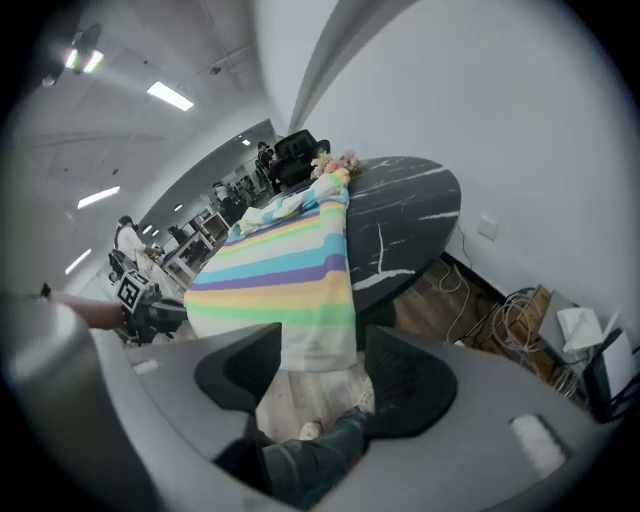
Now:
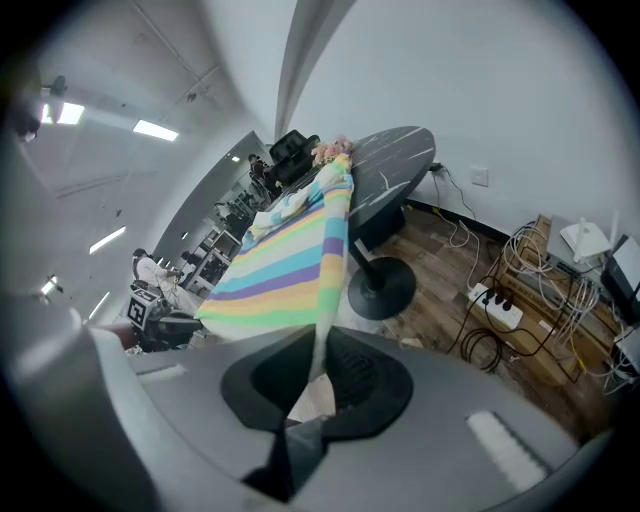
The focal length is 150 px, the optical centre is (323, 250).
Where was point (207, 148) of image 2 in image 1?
[219, 126]
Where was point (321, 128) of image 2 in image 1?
[335, 134]
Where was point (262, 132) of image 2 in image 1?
[277, 122]
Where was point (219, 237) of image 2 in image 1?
[211, 218]
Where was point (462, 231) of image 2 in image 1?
[454, 276]
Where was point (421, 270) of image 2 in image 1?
[402, 307]
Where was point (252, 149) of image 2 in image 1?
[264, 136]
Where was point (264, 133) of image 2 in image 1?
[279, 124]
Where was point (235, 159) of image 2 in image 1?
[245, 142]
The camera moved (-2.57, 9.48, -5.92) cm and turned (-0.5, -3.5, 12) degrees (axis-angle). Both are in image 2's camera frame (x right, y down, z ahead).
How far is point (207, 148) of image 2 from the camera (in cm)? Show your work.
In image 1: (219, 126)
Lens distortion: too large to triangulate
Depth by eye ≈ 281.4 cm
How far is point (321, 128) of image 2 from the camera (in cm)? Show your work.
In image 1: (335, 134)
Lens distortion: too large to triangulate
Depth by eye ≈ 139.4 cm
